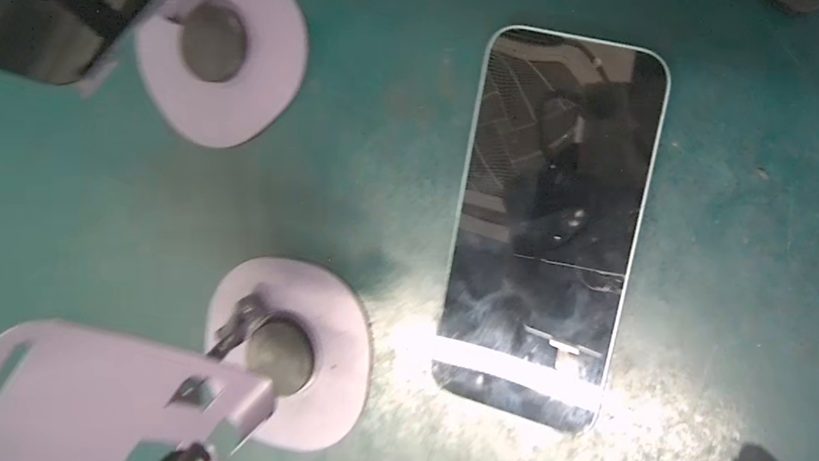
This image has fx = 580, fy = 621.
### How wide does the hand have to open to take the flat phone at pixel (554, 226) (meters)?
0.071 m

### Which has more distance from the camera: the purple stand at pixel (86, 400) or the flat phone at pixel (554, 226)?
the flat phone

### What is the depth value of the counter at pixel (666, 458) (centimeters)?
23.5 cm

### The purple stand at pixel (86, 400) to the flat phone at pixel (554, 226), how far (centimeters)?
16.8 cm

